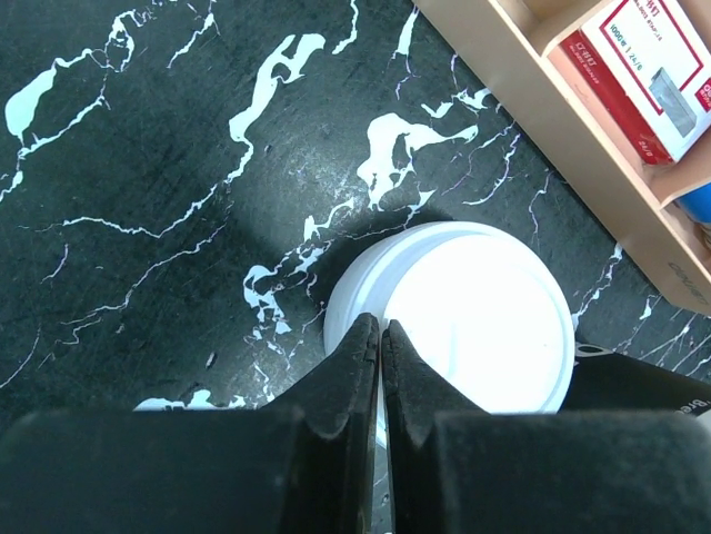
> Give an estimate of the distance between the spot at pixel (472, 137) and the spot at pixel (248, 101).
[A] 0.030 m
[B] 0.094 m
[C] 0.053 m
B
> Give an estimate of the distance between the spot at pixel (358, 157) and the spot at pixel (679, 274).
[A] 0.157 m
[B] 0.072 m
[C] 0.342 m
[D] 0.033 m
A
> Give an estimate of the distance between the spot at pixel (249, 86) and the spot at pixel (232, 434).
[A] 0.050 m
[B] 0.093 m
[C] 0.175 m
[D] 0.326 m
C
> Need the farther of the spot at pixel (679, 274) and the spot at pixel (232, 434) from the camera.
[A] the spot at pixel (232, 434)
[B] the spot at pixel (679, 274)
B
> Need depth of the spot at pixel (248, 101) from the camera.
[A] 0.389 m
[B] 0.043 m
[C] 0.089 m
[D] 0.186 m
D
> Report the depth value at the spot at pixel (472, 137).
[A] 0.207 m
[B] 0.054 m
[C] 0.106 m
A
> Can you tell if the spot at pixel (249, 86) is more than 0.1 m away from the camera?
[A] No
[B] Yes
B
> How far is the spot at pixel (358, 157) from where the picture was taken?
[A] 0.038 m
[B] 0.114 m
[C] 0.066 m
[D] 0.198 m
D
